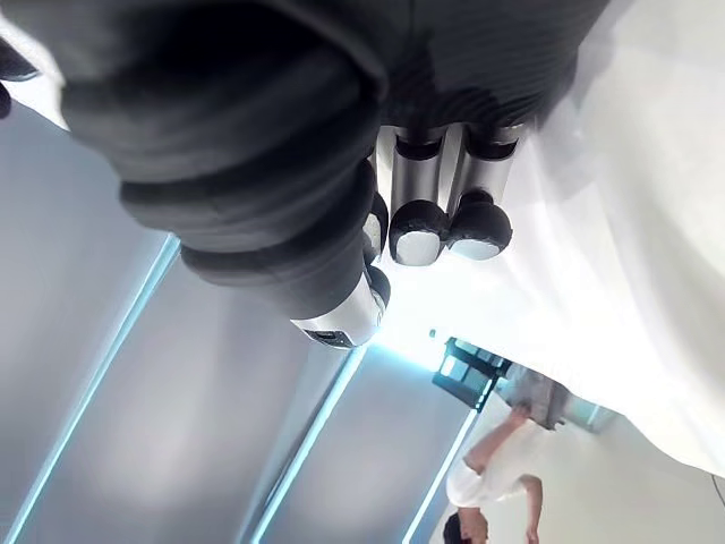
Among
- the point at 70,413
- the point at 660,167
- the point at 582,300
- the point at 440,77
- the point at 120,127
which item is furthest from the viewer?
the point at 70,413

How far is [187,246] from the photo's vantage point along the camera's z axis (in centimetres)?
6.4

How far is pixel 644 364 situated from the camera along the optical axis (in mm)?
171

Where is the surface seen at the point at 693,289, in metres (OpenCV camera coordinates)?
(0.133, 0.002, 0.132)

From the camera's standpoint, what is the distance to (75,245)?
103.6 cm

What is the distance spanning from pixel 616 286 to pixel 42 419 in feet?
4.67

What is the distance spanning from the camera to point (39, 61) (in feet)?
0.14

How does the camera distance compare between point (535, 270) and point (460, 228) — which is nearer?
point (460, 228)

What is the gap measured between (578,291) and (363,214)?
5.83 inches

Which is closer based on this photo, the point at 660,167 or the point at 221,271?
the point at 221,271

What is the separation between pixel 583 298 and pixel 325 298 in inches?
6.03

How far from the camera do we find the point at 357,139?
2.44 inches

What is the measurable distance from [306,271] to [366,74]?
3.8 cm

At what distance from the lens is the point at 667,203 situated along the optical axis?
11.8cm

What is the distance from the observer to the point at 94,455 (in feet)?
3.52

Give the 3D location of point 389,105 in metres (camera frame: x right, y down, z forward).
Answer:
(0.010, -0.051, 0.099)

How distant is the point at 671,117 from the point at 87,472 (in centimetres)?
147.8

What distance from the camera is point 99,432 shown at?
1077mm

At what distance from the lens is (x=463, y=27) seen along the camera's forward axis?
0.244ft

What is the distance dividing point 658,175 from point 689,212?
0.054ft

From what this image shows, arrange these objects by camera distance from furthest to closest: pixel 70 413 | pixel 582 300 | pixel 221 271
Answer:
pixel 70 413 > pixel 582 300 > pixel 221 271

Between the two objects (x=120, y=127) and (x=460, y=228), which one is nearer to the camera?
(x=120, y=127)

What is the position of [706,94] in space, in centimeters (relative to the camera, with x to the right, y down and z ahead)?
(9.7, -5.2, 9.2)
